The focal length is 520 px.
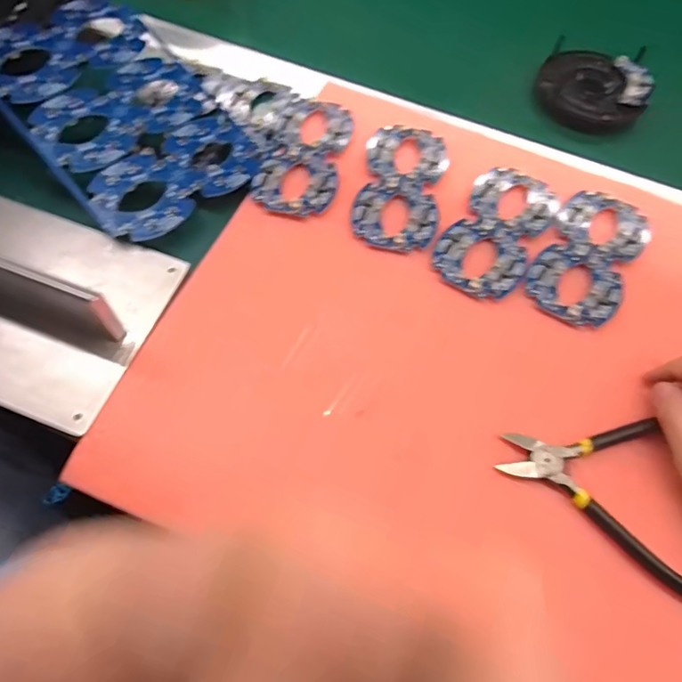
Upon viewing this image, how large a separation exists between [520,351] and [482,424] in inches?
2.50

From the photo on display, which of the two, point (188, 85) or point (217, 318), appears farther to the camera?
point (188, 85)

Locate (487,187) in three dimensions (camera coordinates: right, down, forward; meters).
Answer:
(0.119, -0.125, 0.418)

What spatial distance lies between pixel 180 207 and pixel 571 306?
29.8cm

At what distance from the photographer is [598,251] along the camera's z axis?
391mm

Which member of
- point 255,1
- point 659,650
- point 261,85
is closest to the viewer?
point 659,650

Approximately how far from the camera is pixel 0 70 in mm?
390

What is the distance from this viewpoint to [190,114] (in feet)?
1.384

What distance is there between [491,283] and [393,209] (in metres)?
0.097

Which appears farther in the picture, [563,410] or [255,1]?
[255,1]

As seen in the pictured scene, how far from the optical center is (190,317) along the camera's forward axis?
0.360m

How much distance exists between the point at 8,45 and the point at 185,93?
0.133 metres

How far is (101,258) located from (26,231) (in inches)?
2.59

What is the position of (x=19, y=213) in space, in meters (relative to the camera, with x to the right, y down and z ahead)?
(-0.250, -0.099, 0.401)

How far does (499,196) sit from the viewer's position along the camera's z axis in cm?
41.7

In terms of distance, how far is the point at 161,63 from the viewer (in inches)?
17.00

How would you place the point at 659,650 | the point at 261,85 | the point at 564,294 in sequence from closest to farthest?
the point at 659,650 → the point at 564,294 → the point at 261,85

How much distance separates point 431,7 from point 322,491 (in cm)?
66.6

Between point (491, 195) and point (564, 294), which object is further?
point (491, 195)

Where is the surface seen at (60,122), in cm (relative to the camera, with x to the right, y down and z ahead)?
(-21.3, -16.6, 39.2)

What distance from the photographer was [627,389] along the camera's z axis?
13.65 inches

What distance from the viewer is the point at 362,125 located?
444mm

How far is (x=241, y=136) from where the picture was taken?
16.92 inches
